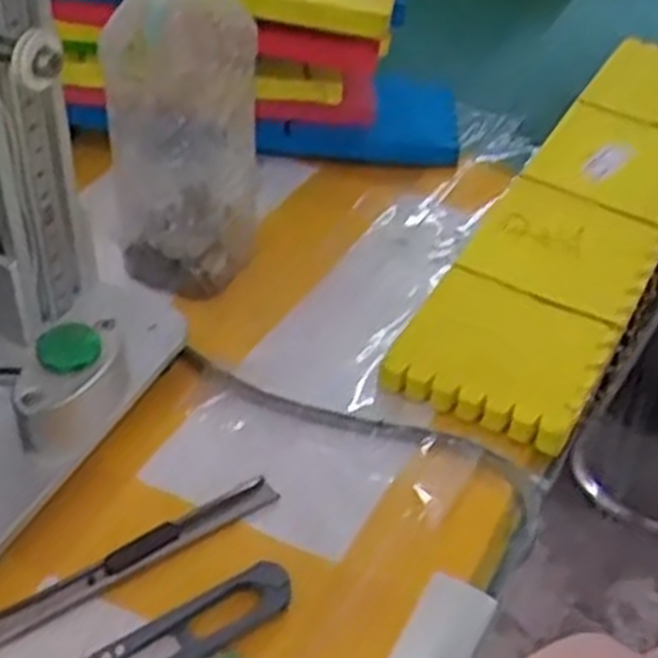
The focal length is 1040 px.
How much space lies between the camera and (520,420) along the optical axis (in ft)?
1.362

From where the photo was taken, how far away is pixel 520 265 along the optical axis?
48.8 centimetres

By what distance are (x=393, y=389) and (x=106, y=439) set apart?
4.72 inches

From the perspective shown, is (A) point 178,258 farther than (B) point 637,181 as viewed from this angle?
No

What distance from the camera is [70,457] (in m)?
0.390

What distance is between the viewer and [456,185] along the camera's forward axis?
0.545 meters

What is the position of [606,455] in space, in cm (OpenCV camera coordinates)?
(35.4, 16.1, 134.5)

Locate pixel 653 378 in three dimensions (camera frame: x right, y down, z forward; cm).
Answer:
(39.6, 6.0, 129.2)

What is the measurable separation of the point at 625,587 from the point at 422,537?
86.1 cm

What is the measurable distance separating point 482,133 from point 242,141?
0.199 metres

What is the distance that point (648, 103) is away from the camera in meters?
0.597

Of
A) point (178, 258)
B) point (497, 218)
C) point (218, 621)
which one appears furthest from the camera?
point (497, 218)

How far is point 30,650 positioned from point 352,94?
0.338 meters

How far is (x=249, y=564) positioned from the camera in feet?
1.192

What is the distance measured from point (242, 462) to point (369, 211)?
187mm

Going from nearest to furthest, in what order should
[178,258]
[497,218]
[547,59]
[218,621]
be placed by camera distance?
[218,621]
[178,258]
[497,218]
[547,59]

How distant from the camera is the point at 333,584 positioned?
0.366m

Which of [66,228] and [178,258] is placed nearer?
[66,228]

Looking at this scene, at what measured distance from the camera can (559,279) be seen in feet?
1.556

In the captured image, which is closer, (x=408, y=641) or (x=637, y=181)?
(x=408, y=641)

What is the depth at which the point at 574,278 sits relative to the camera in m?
0.472

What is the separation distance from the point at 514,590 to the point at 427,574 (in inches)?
32.25

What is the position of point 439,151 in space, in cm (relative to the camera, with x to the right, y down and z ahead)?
(5.9, -9.5, 56.3)
